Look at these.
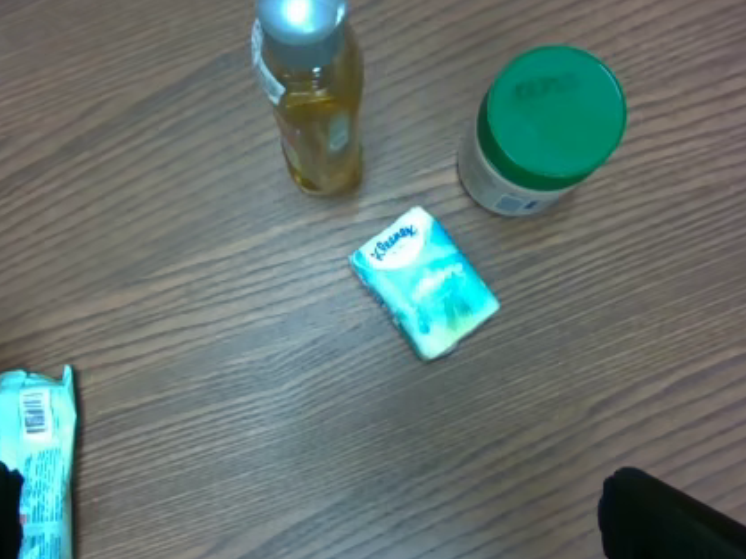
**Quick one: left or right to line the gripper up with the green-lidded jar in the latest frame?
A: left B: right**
B

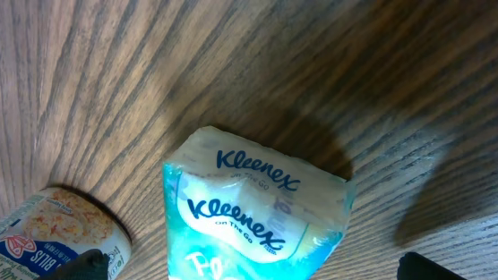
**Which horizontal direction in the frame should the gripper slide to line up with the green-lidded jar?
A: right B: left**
B

